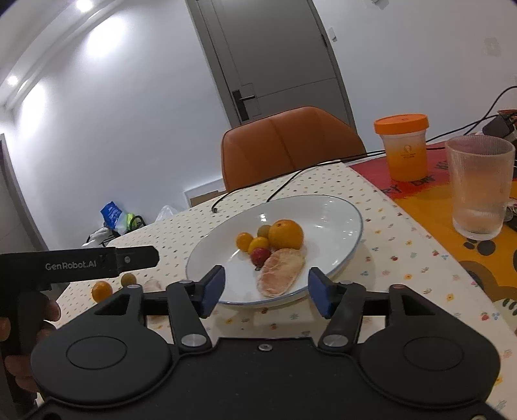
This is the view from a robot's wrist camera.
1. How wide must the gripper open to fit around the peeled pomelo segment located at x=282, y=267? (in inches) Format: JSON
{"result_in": 1.4}
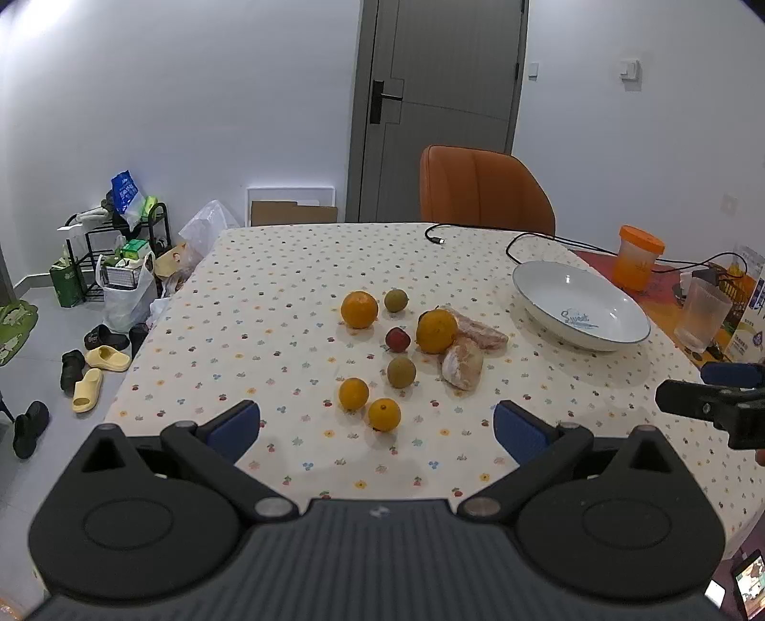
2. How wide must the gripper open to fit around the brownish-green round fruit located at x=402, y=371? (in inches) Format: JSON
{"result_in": 1.0}
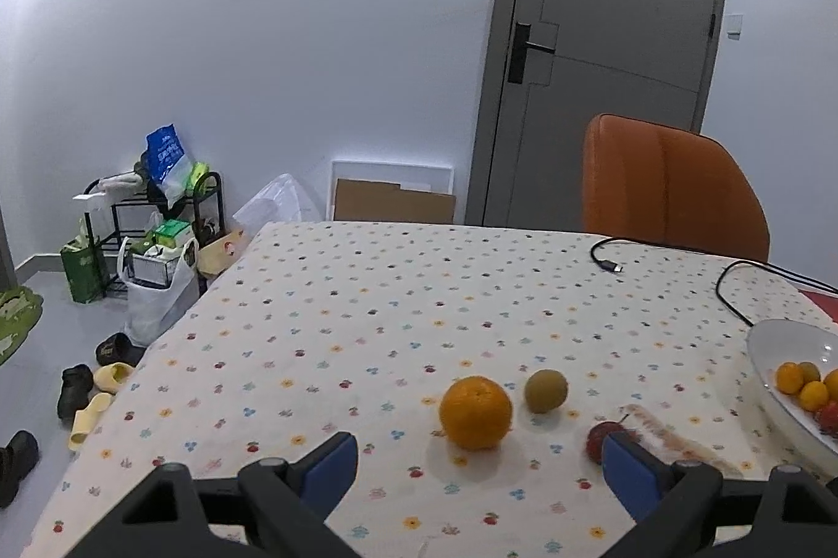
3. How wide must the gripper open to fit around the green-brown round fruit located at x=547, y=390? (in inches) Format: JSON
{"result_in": 1.0}
